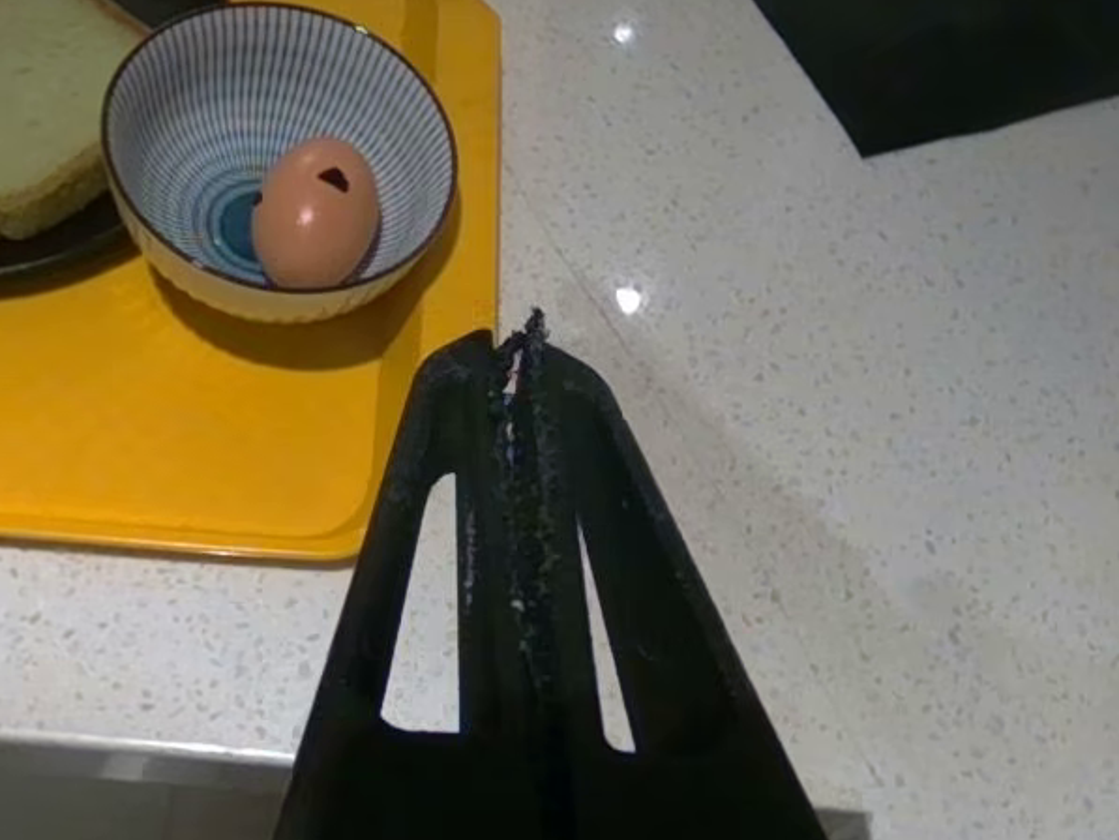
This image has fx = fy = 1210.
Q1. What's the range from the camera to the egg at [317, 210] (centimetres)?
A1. 36.3 centimetres.

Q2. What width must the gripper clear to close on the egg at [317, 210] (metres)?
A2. 0.038 metres.

